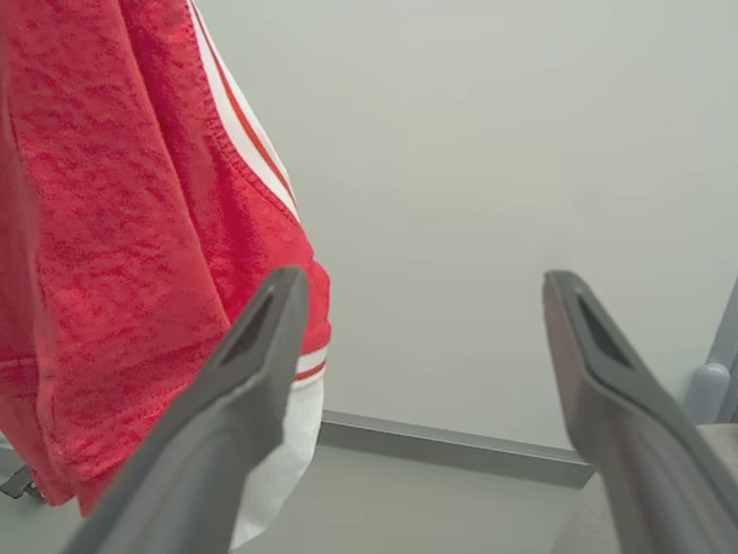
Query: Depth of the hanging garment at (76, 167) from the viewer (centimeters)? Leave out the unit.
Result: 12.4
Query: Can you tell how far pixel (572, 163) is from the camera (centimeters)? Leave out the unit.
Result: 58.6
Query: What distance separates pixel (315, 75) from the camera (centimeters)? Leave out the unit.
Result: 59.3
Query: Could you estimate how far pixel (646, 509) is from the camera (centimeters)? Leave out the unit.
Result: 6.6
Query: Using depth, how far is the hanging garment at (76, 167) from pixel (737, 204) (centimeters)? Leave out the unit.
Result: 62.7
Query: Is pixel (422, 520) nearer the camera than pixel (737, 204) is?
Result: No
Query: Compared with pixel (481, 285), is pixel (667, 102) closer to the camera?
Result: Yes
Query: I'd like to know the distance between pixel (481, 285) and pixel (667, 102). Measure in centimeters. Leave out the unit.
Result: 26.8
